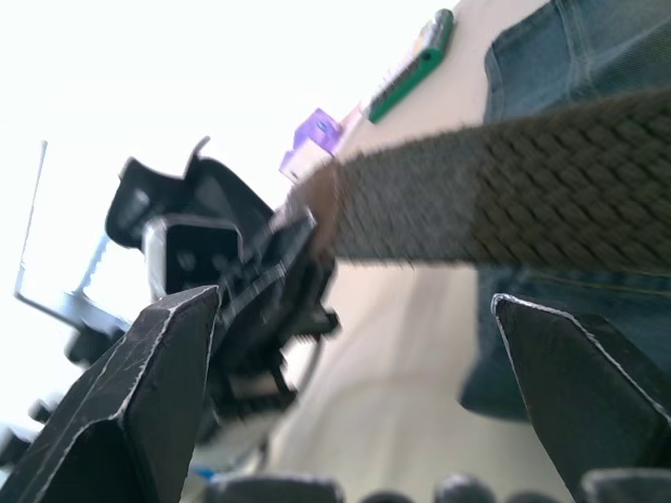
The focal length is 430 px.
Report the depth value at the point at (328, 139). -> 77.1 centimeters.
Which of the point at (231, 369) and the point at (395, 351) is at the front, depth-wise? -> The point at (231, 369).
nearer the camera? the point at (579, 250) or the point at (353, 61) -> The point at (579, 250).
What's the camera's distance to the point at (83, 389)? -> 6.1 centimeters.
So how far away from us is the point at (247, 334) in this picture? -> 14.8 centimeters.
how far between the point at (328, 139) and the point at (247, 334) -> 66.5 centimeters.
